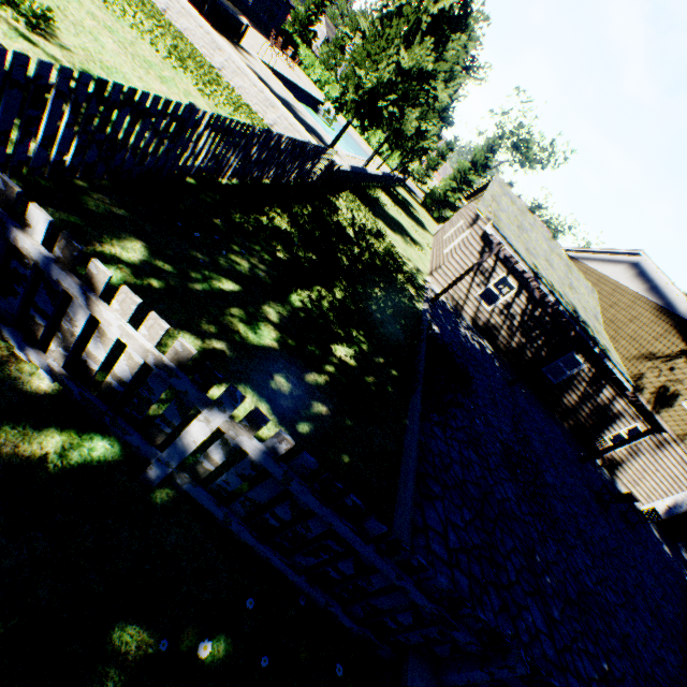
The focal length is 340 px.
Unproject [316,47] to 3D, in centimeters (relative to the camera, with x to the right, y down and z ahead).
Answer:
(-503, -5432, 6309)

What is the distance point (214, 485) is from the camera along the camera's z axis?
8.79 ft

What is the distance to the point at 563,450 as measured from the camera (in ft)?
45.4

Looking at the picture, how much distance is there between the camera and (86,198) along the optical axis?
13.7 feet

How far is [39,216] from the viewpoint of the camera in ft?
6.67

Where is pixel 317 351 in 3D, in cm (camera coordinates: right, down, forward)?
(-43, 13, 566)

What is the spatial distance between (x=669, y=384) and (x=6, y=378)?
21.7m

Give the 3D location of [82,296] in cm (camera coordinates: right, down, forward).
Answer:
(-164, -29, 215)

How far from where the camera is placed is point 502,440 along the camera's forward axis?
943 cm

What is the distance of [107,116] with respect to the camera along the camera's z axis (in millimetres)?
3840

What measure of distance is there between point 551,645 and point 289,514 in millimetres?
5506

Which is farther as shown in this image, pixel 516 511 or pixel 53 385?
pixel 516 511

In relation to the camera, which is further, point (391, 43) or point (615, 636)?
point (391, 43)

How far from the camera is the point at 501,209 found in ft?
62.2

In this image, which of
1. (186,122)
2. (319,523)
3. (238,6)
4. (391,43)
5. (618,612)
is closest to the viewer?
(319,523)

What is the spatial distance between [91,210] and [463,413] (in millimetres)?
8178

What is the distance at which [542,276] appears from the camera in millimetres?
15422

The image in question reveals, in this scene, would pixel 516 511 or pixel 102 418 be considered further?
pixel 516 511

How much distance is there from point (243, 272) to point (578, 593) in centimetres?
899

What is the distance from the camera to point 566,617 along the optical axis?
19.7ft

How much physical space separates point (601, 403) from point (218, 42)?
21.9 meters

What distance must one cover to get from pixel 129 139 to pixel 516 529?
357 inches

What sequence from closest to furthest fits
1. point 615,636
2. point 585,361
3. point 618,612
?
point 615,636 < point 618,612 < point 585,361
